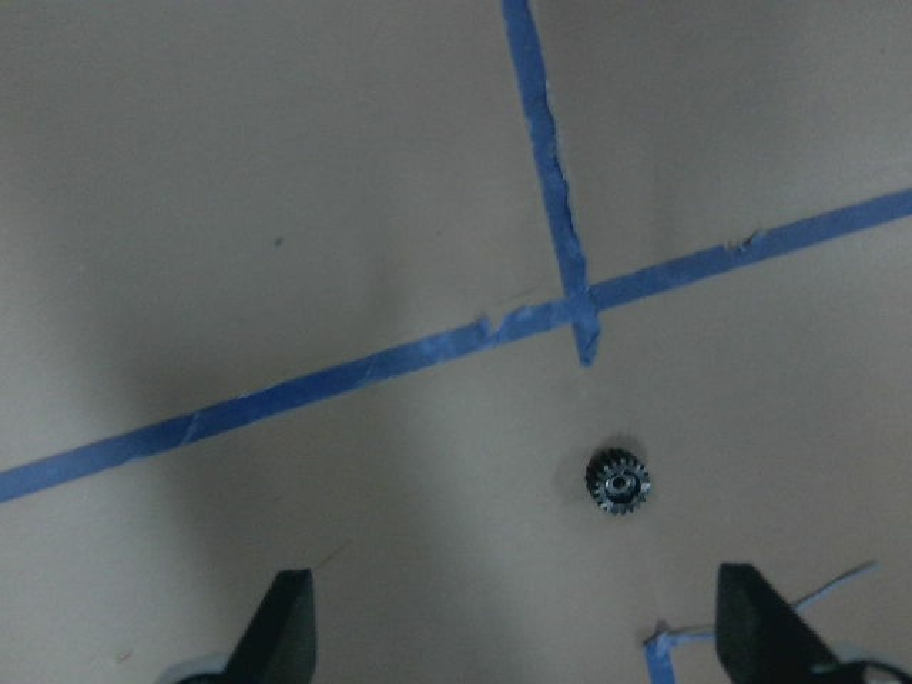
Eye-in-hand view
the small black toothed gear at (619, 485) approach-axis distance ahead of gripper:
0.084 meters
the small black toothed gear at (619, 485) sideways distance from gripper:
right 0.046 meters
